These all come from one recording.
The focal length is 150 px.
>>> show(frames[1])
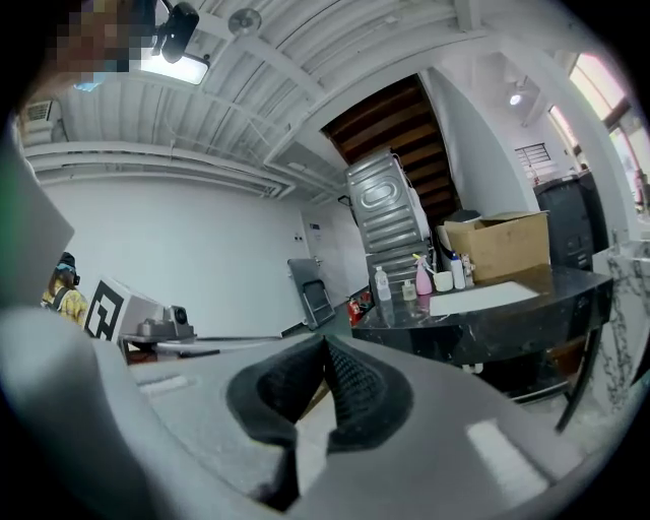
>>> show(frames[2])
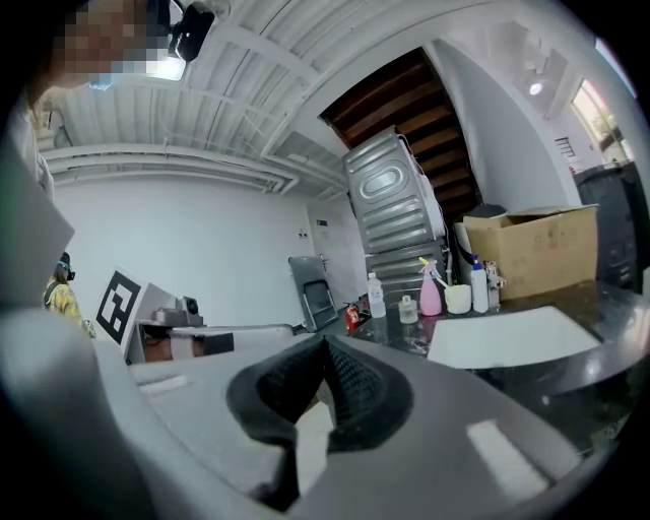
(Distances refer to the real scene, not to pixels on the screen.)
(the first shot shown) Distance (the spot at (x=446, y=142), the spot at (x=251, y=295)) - 3.31 m.
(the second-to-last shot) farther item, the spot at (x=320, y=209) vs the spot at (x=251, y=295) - The spot at (x=320, y=209).
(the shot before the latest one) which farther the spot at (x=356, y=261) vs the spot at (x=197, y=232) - The spot at (x=356, y=261).
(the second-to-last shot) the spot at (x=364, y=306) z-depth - 1.74 m.
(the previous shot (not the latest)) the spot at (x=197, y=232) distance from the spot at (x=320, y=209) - 2.57 m.
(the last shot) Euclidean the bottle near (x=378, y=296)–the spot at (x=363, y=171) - 0.90 m.
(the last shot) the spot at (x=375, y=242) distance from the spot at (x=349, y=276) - 2.29 m.
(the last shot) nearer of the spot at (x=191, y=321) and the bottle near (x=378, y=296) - The spot at (x=191, y=321).
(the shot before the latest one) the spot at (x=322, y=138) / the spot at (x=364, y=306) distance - 2.10 m.
